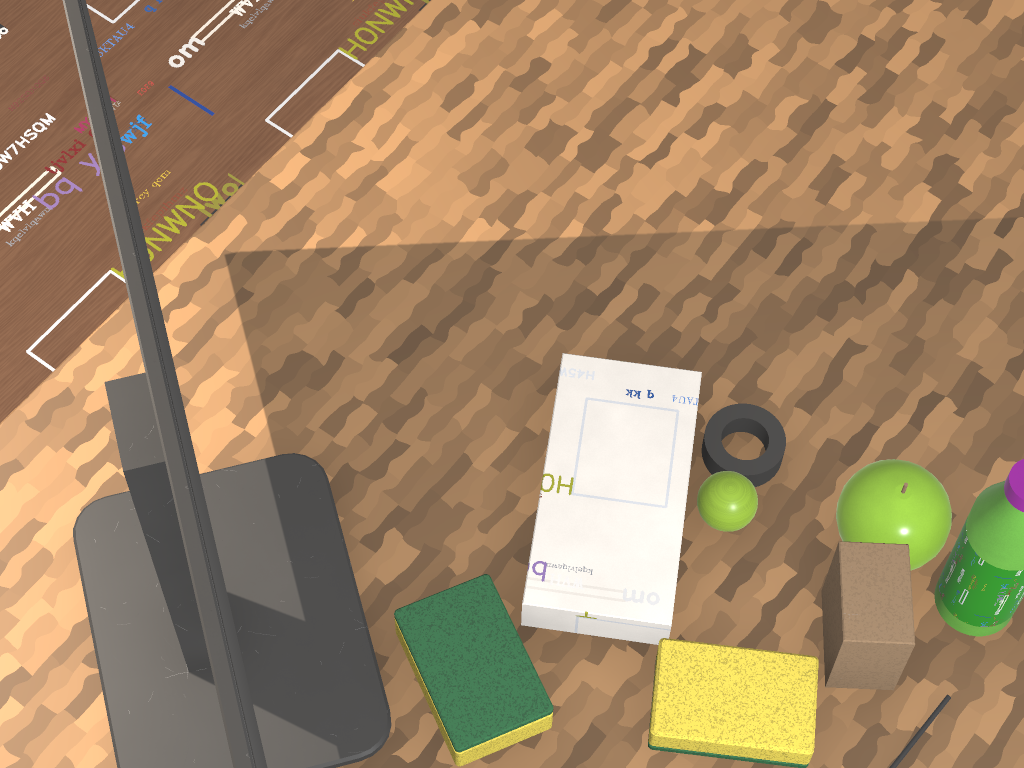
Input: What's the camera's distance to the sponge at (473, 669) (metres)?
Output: 1.25 m
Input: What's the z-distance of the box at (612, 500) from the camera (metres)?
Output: 1.30 m
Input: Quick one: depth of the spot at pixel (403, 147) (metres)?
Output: 1.49 m
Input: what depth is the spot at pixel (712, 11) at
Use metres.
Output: 1.56 m
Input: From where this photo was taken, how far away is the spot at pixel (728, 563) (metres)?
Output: 1.32 m
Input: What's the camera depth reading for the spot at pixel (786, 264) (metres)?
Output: 1.44 m
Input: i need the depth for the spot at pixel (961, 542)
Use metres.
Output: 1.24 m
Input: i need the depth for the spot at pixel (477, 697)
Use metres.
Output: 1.24 m
